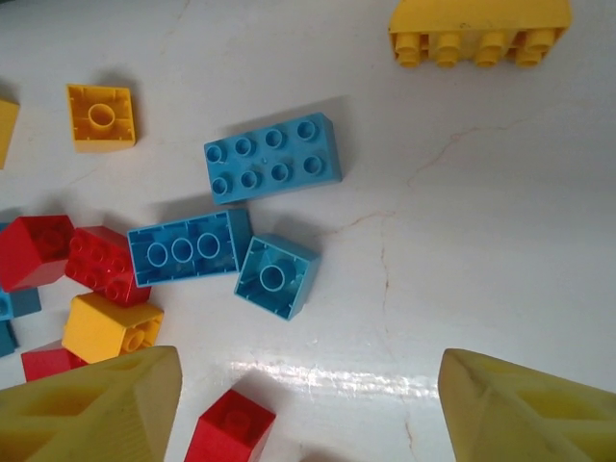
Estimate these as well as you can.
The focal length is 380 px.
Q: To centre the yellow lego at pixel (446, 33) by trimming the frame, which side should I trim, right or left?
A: left
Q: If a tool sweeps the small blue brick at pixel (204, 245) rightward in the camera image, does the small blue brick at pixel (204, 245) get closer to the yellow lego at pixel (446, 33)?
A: yes
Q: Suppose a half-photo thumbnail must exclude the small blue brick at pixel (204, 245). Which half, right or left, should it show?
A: right
